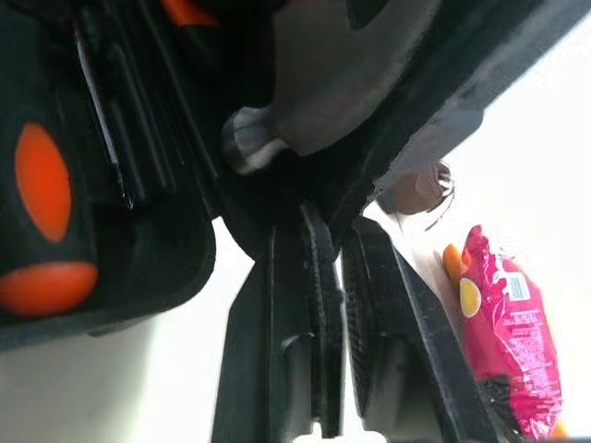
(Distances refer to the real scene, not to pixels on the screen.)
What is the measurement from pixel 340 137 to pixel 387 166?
0.041 feet

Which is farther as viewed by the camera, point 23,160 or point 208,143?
point 208,143

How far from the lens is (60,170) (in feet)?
0.30

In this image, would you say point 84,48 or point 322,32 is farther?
point 84,48

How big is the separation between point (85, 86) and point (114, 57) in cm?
1.4

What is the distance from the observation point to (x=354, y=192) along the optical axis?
0.07 metres

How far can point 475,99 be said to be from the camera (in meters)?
0.06

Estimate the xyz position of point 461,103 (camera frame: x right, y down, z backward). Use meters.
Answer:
(0.028, -0.020, -0.060)

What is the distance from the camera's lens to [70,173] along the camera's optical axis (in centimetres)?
9.4

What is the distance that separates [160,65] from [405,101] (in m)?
0.09

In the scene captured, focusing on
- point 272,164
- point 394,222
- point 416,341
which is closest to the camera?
point 416,341

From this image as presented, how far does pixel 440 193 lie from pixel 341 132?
36.6cm

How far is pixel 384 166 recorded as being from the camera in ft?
0.22

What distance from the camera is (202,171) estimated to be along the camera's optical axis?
11.3 cm

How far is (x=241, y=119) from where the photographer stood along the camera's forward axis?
0.332 ft

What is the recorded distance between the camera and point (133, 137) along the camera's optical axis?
0.378 feet

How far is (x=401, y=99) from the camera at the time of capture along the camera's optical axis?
6.2 centimetres

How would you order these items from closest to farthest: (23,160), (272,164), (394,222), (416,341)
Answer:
(416,341) → (23,160) → (272,164) → (394,222)

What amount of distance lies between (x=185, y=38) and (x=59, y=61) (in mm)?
41

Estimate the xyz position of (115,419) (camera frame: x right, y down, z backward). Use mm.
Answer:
(-58, 64, -118)

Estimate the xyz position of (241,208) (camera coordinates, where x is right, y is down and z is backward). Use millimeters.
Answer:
(-16, -5, -108)

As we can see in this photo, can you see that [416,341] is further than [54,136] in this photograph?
No

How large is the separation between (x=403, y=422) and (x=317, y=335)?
0.02 meters
